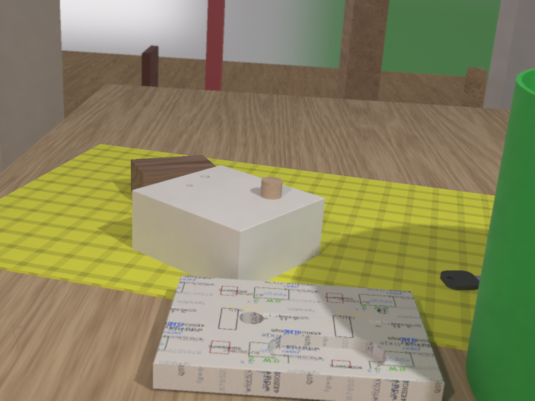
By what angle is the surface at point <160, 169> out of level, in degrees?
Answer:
1°.
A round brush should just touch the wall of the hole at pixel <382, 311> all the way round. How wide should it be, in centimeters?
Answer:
0.6 centimeters.
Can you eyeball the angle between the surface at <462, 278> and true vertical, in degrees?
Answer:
90°.
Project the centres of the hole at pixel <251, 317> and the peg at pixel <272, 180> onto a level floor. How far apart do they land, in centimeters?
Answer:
10.5 centimeters.
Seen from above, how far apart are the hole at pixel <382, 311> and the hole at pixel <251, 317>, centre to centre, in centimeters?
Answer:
6.7 centimeters.
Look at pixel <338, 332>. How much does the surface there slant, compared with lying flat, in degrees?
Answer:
0°.
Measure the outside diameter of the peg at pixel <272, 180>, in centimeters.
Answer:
1.3 centimeters.
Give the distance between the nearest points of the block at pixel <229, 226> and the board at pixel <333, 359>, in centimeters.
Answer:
0.6 centimeters.
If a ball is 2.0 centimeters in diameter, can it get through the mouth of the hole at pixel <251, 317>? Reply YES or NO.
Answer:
NO.
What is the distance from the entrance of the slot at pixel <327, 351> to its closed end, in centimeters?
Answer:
0.6 centimeters.
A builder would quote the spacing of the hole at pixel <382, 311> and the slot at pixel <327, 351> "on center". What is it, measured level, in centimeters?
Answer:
5.1 centimeters.
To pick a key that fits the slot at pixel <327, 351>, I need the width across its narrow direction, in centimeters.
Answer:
2.5 centimeters.
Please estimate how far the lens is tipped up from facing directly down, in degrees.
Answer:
70°.
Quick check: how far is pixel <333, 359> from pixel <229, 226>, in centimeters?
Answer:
9.7 centimeters.
